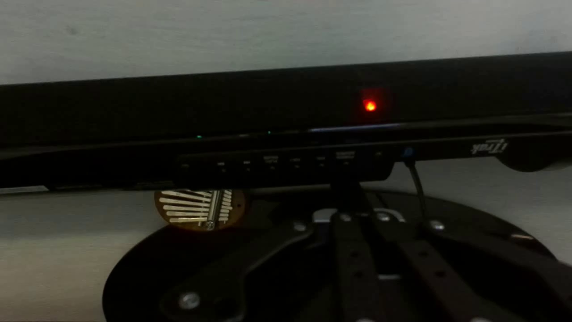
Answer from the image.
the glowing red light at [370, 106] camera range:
17.4 centimeters.
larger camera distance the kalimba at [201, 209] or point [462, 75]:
The kalimba at [201, 209].
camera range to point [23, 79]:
24.0 centimeters.
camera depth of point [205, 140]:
16.7 centimeters.
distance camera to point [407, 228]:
12.4 centimeters.
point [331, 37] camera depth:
23.2 centimeters.
